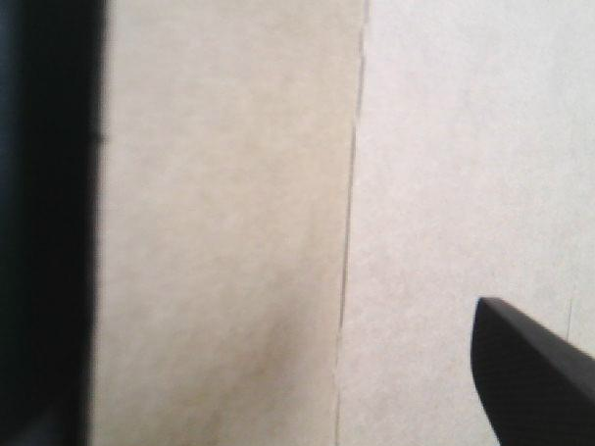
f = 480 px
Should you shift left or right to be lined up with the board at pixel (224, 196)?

left

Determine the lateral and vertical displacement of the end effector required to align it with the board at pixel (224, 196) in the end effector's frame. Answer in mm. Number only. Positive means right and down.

[-24, -30]

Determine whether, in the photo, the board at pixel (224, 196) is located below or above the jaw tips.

above

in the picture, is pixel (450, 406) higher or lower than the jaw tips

lower

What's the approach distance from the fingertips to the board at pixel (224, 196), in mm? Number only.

21

